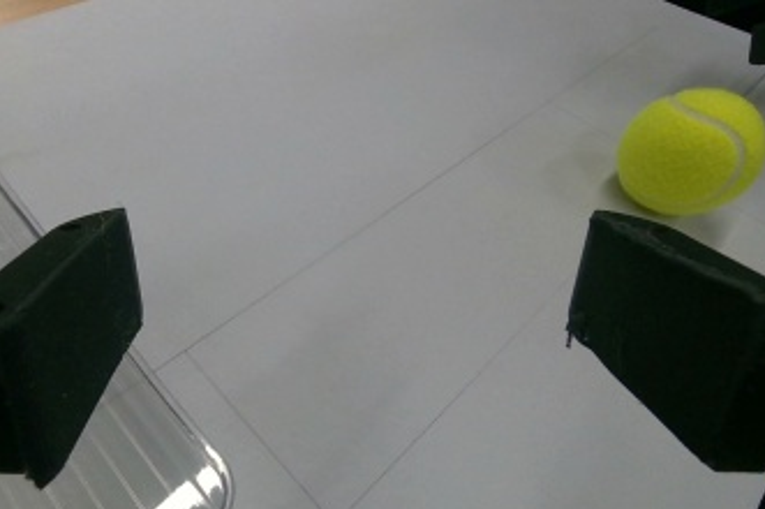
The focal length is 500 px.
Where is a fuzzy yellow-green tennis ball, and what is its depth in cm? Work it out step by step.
Pixel: (692, 144)
Edge pixels: (692, 91), (692, 214)
Span in pixels = 214 − 91 = 123 px
True span ≈ 6.4 cm
Depth = focal length × true span / span in pixels = 500 × 6.4 / 123 = 26.0 cm
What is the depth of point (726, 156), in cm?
24.5
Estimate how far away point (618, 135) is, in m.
0.340
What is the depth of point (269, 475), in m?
0.186
